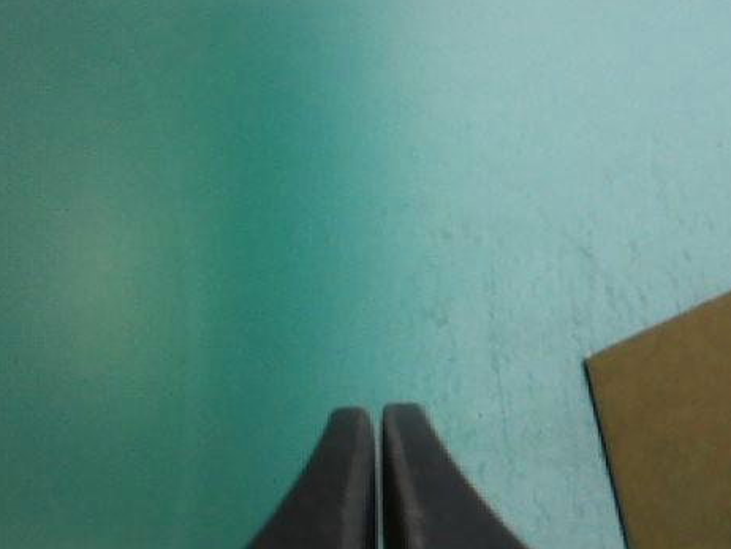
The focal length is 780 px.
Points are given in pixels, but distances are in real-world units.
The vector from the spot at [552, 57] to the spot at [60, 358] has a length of thirty-three centimetres.
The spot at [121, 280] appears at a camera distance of forty-two centimetres.
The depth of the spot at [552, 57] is forty-eight centimetres.
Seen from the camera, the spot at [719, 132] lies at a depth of forty-five centimetres.
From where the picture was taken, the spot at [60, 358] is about forty centimetres away.
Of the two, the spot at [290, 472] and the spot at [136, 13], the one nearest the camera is the spot at [290, 472].
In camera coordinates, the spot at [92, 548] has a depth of thirty-six centimetres.
